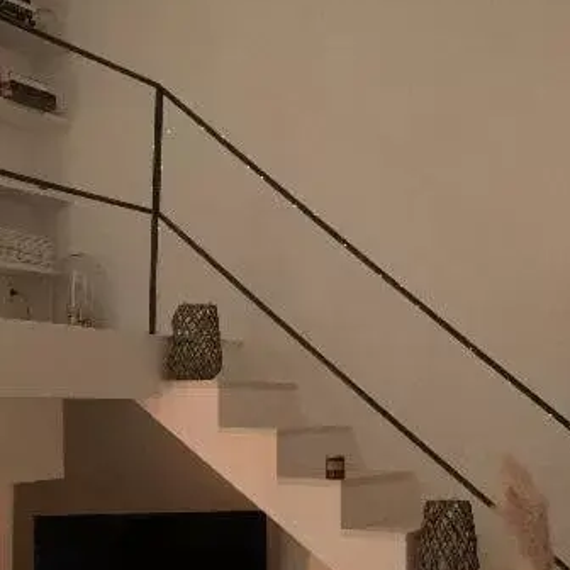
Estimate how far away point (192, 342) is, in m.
5.32
